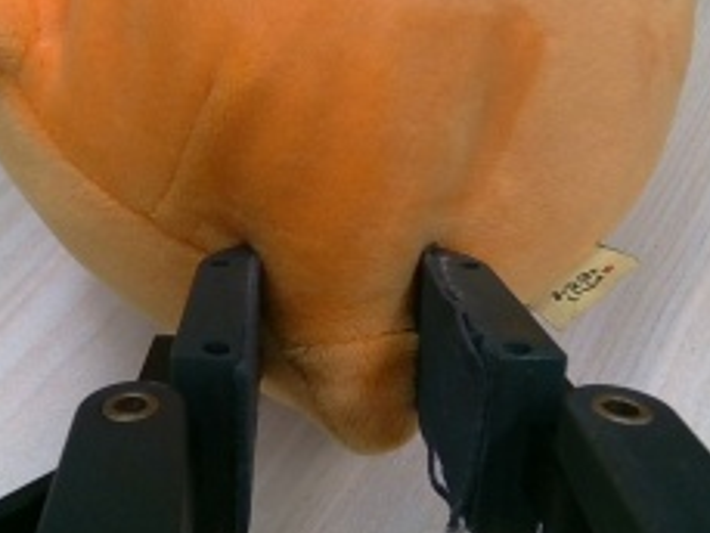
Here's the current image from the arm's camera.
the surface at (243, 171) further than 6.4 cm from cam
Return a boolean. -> True
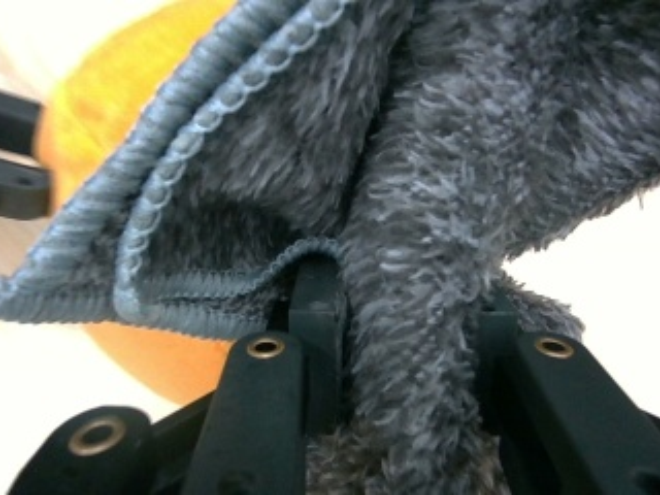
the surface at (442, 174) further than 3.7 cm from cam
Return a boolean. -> True
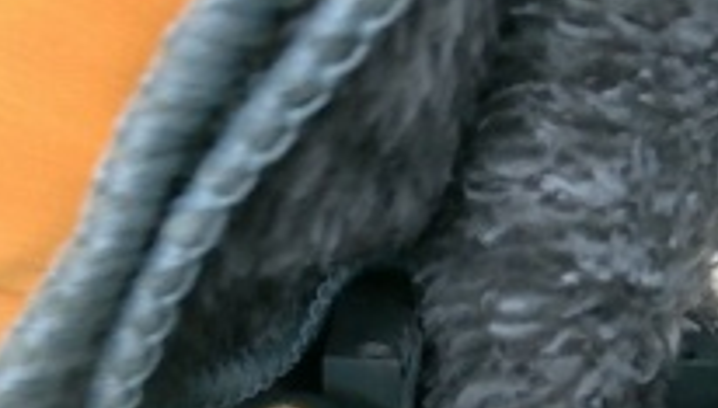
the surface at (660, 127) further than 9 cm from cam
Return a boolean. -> False
